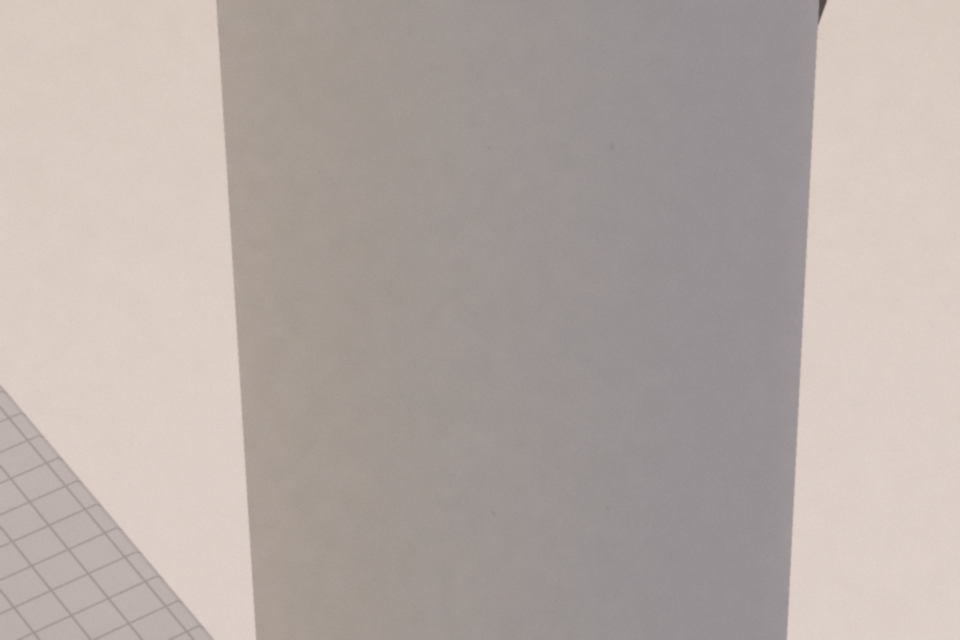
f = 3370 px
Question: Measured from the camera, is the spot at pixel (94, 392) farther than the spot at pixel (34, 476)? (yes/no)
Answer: yes

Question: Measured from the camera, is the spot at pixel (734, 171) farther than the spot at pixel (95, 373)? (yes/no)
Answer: no

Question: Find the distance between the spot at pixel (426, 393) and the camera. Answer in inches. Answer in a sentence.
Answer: The spot at pixel (426, 393) lies at roughly 17.1 inches from the camera.

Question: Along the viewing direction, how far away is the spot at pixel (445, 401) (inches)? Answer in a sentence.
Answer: As far as I can tell, the spot at pixel (445, 401) is 17.1 inches from the camera.

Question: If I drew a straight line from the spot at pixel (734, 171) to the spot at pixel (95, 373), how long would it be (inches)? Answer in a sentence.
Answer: From the spot at pixel (734, 171) to the spot at pixel (95, 373) it is 83.0 inches.

